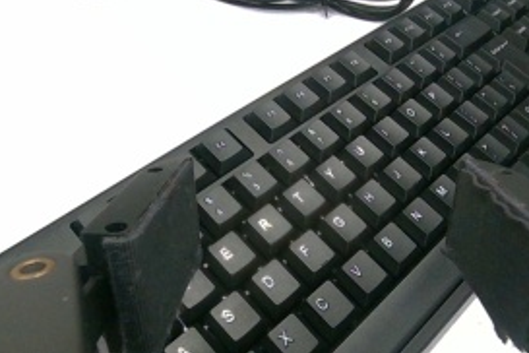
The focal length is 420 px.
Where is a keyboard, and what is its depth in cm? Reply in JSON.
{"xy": [489, 78], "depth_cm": 22.6}
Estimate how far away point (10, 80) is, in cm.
20.8
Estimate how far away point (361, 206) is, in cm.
17.5
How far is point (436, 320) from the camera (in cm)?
16.0
